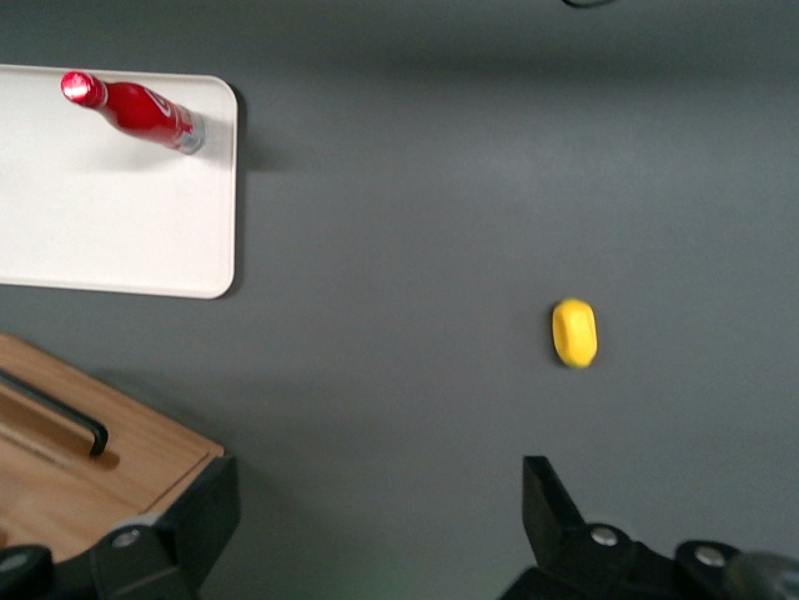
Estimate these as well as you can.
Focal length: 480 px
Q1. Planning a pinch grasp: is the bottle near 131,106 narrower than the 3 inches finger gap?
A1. yep

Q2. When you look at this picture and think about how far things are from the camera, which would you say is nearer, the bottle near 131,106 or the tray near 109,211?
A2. the bottle

